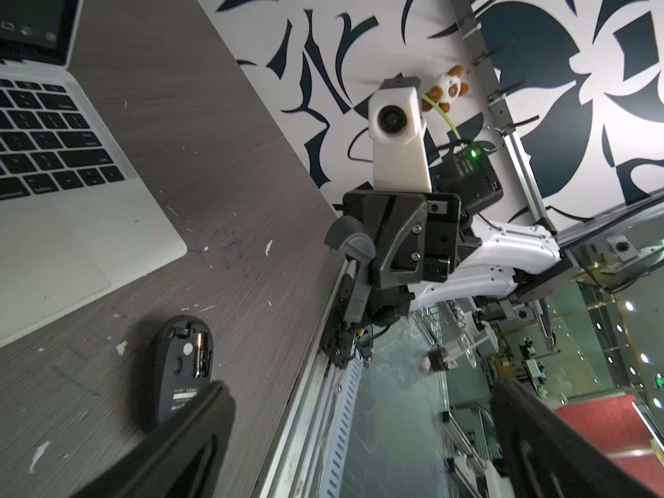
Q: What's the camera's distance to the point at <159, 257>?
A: 12.5 inches.
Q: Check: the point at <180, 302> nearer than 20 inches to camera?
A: Yes.
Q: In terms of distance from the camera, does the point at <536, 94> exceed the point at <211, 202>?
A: Yes.
